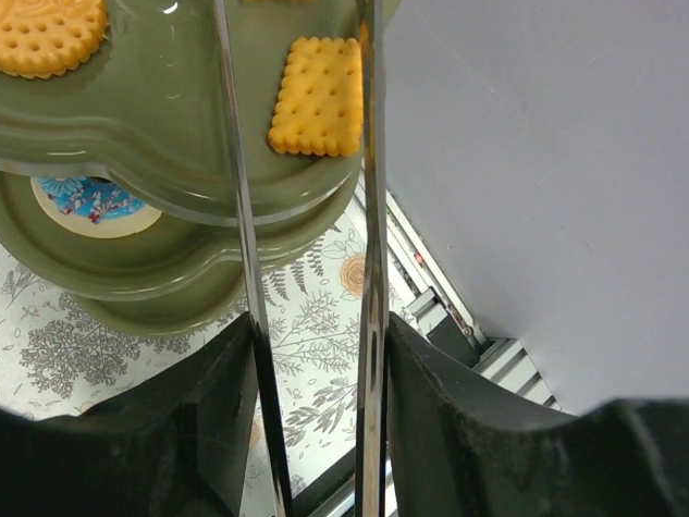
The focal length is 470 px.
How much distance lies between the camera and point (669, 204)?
11.43 inches

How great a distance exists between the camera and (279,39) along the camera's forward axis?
7.01 inches

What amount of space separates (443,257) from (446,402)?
1.451 feet

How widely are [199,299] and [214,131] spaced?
0.809ft

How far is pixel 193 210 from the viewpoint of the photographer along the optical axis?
15.6 centimetres

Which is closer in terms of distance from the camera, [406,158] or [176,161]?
[176,161]

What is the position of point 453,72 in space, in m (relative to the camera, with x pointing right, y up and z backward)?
(0.081, 0.139, -0.356)

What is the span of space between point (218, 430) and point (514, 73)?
308 mm

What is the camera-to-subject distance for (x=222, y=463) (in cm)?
9.7

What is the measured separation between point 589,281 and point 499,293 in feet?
0.35

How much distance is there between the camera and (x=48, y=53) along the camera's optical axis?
14.4cm

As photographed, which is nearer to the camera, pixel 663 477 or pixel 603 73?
pixel 663 477

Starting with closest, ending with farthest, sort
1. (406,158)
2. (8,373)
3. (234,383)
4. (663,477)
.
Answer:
1. (663,477)
2. (234,383)
3. (8,373)
4. (406,158)

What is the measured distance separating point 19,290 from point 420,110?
0.35 meters

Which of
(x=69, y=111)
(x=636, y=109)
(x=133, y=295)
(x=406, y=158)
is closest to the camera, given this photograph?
(x=69, y=111)

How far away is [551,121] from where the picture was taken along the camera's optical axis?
1.042 ft

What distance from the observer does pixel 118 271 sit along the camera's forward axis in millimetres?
245

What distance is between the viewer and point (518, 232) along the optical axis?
1.320 ft

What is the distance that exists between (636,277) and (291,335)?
10.61 inches

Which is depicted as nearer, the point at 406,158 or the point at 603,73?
the point at 603,73

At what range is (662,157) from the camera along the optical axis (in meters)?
0.28

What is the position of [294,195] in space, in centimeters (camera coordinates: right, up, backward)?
(-1.8, 2.2, -16.5)

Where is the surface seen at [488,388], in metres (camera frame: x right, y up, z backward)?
(0.026, -0.024, -0.087)
